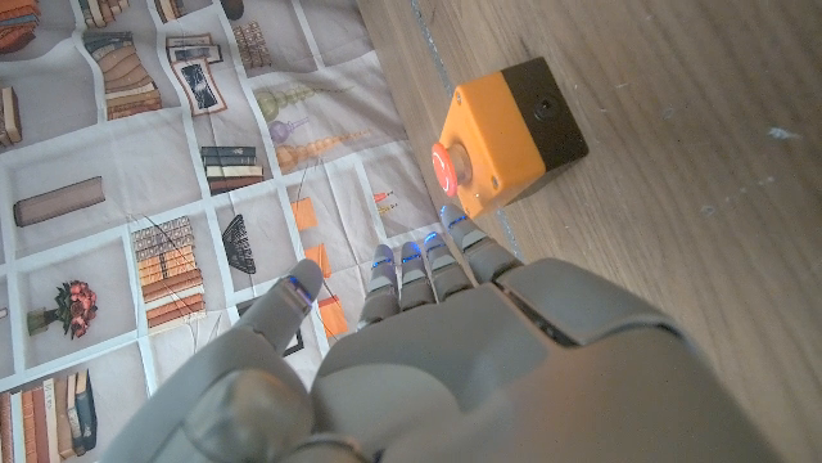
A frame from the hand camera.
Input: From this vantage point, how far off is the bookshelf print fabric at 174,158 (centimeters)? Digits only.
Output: 57.6
